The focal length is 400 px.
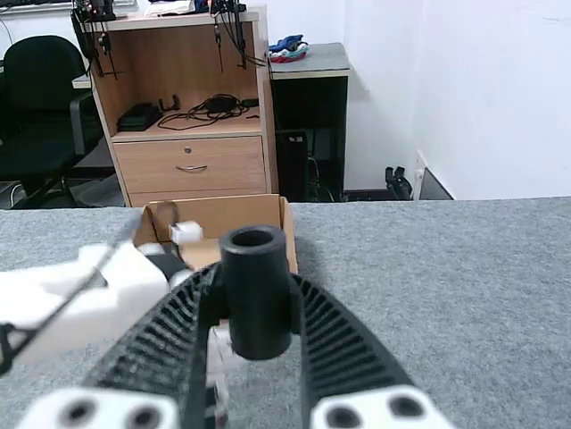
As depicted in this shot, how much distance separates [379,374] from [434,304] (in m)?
0.38

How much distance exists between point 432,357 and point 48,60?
64.42 inches

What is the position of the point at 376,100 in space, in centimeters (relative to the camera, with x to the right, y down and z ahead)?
(36.7, -41.4, 154.3)

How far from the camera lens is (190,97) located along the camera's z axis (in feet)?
4.63

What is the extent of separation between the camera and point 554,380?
1.136 feet

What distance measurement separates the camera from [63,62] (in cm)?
149.1

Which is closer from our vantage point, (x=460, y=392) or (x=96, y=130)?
(x=460, y=392)

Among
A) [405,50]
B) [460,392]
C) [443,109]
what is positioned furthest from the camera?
[405,50]

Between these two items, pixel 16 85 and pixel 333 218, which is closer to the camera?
pixel 333 218

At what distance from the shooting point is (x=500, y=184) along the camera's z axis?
957 mm

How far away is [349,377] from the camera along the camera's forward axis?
86 millimetres

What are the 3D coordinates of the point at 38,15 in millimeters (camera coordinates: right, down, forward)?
(-920, -739, 1543)

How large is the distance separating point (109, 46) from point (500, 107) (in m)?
1.09

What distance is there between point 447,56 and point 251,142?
0.64m

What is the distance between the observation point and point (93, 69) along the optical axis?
1.19 meters

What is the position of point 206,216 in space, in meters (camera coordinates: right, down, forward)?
(-0.103, 0.010, 0.568)

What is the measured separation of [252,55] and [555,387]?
116.0 centimetres

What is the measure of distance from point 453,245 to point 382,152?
1.17 meters

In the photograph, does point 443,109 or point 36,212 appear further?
point 443,109

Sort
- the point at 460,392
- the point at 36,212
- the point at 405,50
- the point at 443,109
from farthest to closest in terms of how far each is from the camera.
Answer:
1. the point at 405,50
2. the point at 443,109
3. the point at 36,212
4. the point at 460,392

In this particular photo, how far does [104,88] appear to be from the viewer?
123.8 cm

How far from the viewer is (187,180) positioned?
1.29 metres

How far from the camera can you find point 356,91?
153.7 centimetres
